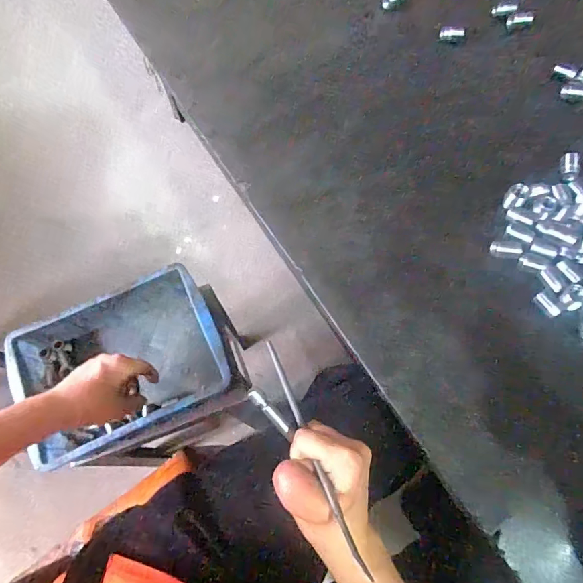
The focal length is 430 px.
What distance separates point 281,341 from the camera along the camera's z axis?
1.007m

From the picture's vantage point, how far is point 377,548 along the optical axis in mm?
344

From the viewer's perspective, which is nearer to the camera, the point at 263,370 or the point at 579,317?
the point at 579,317

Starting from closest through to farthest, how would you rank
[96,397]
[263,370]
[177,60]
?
[96,397] < [177,60] < [263,370]

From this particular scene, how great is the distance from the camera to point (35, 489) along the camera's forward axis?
0.908 metres

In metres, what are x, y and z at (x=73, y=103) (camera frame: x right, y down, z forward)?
(-0.671, -0.578, 1.317)

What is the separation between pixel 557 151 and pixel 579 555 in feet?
1.201

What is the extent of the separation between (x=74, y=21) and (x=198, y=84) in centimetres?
145.3

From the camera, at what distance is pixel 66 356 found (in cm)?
58.9

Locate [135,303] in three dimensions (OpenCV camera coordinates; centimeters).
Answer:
(-22.1, 1.7, 60.7)

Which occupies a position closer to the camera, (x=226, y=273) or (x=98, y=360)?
(x=98, y=360)

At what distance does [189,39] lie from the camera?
537 millimetres

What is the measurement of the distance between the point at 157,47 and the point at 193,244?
60.0 cm

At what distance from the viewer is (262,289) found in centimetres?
101.4

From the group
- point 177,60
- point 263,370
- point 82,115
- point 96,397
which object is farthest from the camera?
point 82,115

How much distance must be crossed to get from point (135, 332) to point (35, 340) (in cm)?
12.4

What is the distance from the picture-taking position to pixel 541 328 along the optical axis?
37.1cm

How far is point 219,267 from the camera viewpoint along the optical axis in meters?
1.060

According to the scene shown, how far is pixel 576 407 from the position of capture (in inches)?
13.74

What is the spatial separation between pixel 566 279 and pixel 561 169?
125 mm

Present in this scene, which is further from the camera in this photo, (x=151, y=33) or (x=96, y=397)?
(x=151, y=33)

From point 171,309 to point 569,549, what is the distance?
0.502 metres

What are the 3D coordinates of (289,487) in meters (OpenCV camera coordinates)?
(-0.001, 0.152, 0.332)
